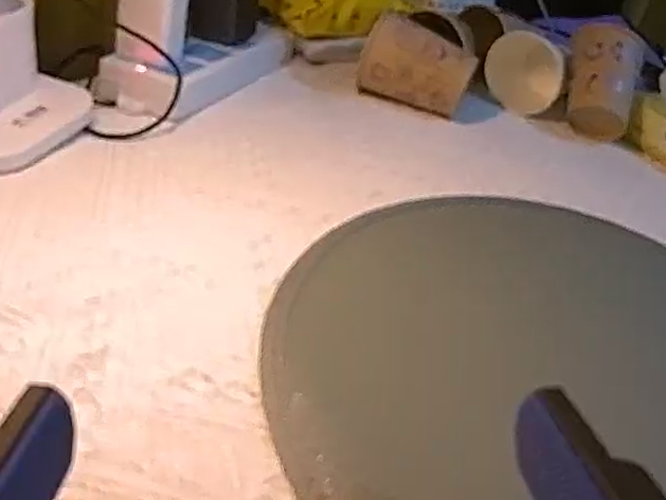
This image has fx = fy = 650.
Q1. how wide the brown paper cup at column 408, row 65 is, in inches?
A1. It's about 3.4 inches across.

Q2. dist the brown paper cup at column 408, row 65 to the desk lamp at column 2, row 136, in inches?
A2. Roughly 11.8 inches.

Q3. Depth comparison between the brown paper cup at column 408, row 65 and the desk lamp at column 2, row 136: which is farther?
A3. The brown paper cup, by depth.

